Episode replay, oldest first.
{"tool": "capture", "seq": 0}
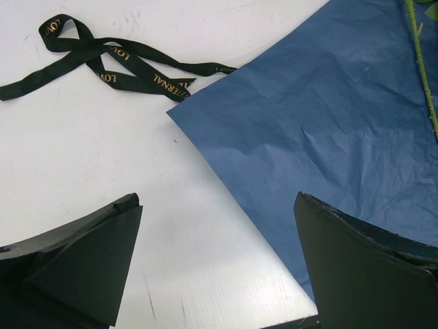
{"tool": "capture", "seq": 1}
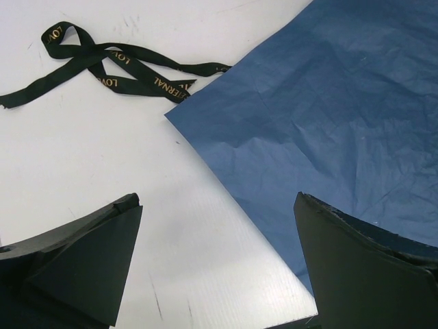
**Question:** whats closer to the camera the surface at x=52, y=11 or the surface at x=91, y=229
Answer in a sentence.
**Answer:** Of the surface at x=52, y=11 and the surface at x=91, y=229, the camera is closer to the surface at x=91, y=229.

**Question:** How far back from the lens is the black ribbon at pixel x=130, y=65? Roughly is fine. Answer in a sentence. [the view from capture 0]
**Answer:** Seen from the camera, the black ribbon at pixel x=130, y=65 lies at a depth of 0.39m.

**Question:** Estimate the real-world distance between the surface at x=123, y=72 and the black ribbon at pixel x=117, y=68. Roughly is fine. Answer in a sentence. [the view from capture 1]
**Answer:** The vector from the surface at x=123, y=72 to the black ribbon at pixel x=117, y=68 has a length of 0.01m.

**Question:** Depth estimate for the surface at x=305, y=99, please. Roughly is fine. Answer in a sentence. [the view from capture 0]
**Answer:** The z-distance from the camera to the surface at x=305, y=99 is 0.36m.

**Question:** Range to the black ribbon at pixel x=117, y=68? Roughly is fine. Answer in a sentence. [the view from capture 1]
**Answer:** The camera sees the black ribbon at pixel x=117, y=68 at a depth of 0.40m.

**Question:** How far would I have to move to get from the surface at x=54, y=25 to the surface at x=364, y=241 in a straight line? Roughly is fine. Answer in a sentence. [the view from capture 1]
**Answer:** Measured point to point, the surface at x=54, y=25 and the surface at x=364, y=241 are 0.52m apart.

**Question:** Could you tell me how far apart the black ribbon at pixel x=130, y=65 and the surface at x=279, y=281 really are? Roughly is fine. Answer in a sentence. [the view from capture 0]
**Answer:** The actual distance between the black ribbon at pixel x=130, y=65 and the surface at x=279, y=281 is close to 0.37m.

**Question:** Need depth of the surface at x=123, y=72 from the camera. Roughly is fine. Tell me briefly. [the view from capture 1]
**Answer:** The camera is separated from the surface at x=123, y=72 by 0.40m.

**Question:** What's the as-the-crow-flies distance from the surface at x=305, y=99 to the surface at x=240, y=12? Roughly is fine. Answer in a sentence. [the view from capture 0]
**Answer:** Between the surface at x=305, y=99 and the surface at x=240, y=12, the distance is 0.17m.

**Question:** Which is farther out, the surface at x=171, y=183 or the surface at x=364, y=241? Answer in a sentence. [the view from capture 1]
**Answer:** Of the surface at x=171, y=183 and the surface at x=364, y=241, the more remote from the camera is the surface at x=171, y=183.

